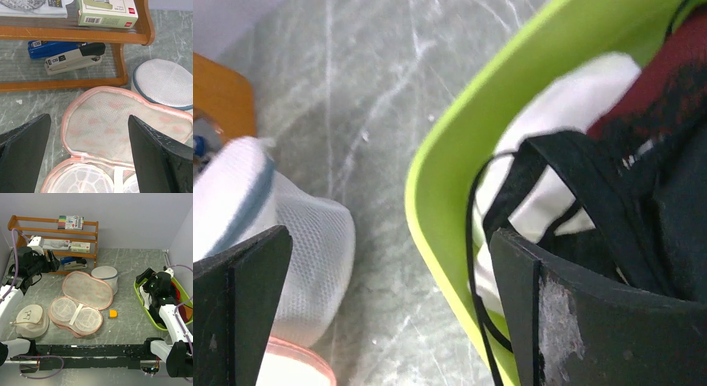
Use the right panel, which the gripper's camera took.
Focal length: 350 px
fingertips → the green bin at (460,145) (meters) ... 0.12
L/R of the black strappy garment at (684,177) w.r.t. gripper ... right
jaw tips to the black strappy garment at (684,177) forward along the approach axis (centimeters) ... 2
